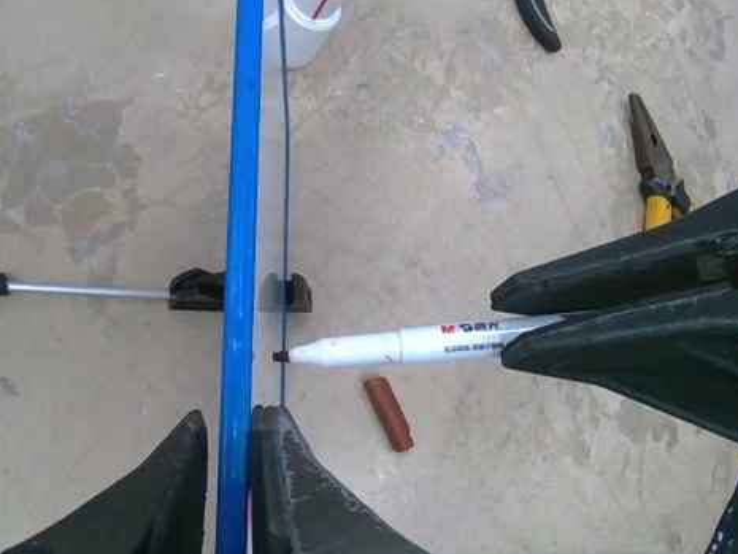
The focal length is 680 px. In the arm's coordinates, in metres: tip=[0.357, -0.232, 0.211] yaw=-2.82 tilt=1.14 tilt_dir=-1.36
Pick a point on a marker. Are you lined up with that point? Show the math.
Marker: pixel (473, 338)
Spot straight below the gripper: (155, 463)
Gap right in the picture ≈ 0.060 m
Gap up in the picture ≈ 0.022 m
Picture right, in the arm's axes = (cos(yaw), sin(yaw)) = (cos(-2.82), sin(-2.82)) = (-0.949, -0.316)
Picture up, in the arm's axes = (-sin(yaw), cos(yaw)) = (0.316, -0.949)
Move = gap right × picture right + gap up × picture up = 0.060 × (-0.949, -0.316) + 0.022 × (0.316, -0.949) = (-0.050, -0.040) m
Goal = tip + move = (0.357, -0.232) + (-0.050, -0.040) = (0.307, -0.272) m
Distance to move = √((-0.050)² + (-0.040)²) = 0.064 m
Lined up (within 0.02 m)? 0.064 ≥ 0.02, so no
